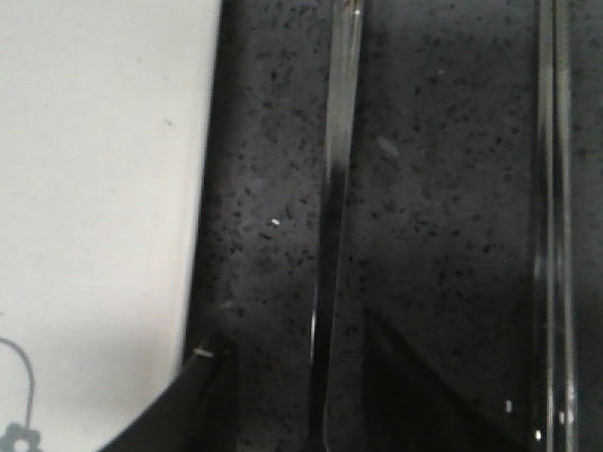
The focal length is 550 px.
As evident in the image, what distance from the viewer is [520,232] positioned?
0.510ft

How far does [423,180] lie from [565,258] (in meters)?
0.044

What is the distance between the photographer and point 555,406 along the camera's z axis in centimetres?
15.4

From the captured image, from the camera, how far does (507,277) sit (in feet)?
0.508

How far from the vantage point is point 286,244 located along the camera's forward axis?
15.2cm

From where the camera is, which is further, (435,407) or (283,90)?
(283,90)

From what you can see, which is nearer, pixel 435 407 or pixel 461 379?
pixel 435 407

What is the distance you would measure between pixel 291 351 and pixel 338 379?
0.049ft

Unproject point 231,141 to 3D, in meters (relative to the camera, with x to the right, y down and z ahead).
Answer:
(-0.019, -0.023, 0.152)

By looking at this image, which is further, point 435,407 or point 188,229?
point 188,229

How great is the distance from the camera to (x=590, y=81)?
158 millimetres

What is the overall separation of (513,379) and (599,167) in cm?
6.3

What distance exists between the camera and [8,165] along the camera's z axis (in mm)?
147

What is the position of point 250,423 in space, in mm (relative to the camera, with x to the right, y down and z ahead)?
(-14, 53, 150)

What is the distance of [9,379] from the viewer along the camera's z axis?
0.479 ft

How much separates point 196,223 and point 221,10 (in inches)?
2.25

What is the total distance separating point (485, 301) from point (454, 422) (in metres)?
0.082

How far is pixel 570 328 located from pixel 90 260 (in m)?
0.131

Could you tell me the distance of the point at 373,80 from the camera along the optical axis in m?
0.154

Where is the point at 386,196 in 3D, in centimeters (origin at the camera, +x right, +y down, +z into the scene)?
(2.3, -0.8, 15.4)

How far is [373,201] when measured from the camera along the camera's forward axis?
15.4cm
